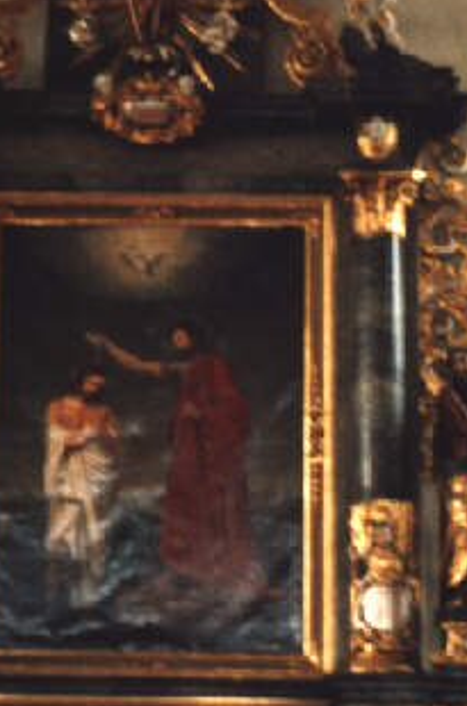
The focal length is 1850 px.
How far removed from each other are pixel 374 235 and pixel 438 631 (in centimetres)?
230

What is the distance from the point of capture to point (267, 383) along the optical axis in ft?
35.4

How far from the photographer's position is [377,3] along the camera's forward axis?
1087 centimetres

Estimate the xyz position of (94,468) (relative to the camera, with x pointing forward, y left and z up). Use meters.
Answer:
(10.64, 0.80, -0.66)

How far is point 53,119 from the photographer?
11092 mm

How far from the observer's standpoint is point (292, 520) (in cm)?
1053

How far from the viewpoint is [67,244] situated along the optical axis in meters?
11.0

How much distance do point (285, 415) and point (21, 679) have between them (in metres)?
2.13

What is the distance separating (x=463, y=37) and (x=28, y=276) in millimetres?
3026

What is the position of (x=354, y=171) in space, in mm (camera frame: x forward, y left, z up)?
(10746, -698, 1046)

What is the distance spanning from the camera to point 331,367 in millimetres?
10756

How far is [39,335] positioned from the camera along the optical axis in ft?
35.7

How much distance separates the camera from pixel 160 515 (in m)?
10.5

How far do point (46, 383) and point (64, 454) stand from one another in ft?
1.46

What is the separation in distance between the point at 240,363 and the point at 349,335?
66cm

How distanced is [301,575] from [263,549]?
0.86 ft

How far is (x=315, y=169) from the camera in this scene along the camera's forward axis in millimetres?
11051

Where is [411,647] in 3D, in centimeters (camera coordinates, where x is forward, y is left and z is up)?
(1011, -97, -162)
